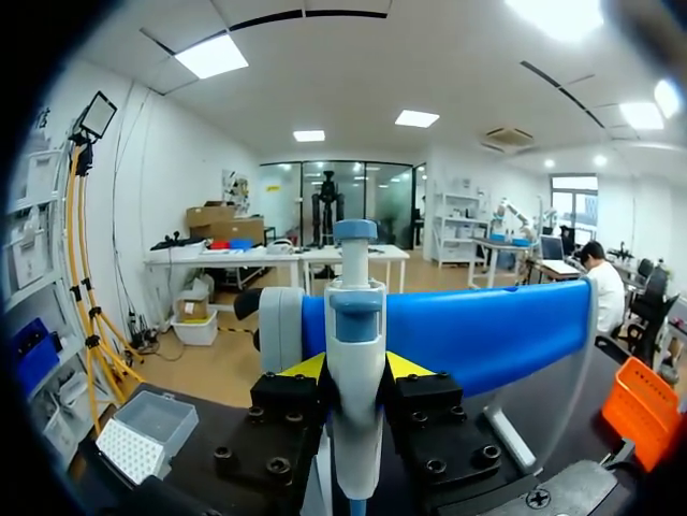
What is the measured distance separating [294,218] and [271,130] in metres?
2.445

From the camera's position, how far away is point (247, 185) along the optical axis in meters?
4.425

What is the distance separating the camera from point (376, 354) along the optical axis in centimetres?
9.0

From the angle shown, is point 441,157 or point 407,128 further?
point 441,157

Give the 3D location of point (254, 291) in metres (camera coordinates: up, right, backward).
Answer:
(-0.139, -0.614, -1.303)

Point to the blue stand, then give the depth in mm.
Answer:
[483,334], 116 mm

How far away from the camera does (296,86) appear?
81.71 inches

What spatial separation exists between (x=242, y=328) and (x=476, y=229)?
4521 millimetres

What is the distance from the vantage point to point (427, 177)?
14.554ft

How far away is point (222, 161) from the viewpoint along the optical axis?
3.243m

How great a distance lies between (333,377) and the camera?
9.3cm

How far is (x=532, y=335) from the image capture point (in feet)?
0.396

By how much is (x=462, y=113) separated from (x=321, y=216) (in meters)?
2.601

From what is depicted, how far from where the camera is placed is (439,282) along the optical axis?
3.399 metres

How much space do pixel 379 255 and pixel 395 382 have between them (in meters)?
1.573

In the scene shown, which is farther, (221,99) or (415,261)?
(415,261)

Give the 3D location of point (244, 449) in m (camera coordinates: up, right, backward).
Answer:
(-0.055, -0.034, -0.047)

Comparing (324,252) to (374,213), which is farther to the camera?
(374,213)
